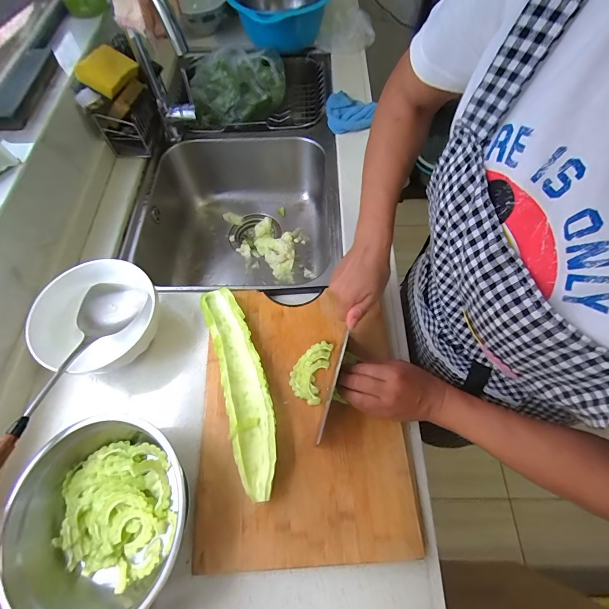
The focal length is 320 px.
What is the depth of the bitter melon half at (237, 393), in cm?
46.0
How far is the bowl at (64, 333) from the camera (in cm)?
49.1
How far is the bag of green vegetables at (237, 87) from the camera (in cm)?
79.3
